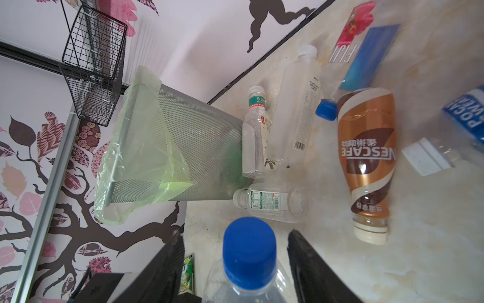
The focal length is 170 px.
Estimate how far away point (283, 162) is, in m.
0.289
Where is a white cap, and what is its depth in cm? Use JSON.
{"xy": [372, 235], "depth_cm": 19.0}
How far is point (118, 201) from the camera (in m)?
0.259
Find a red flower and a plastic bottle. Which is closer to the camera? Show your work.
Red flower: at (360, 19), depth ≈ 22.3 cm
Plastic bottle: at (293, 118), depth ≈ 29.3 cm
Compare the depths: 22.3 < 29.3
Answer: red flower
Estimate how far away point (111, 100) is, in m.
0.660
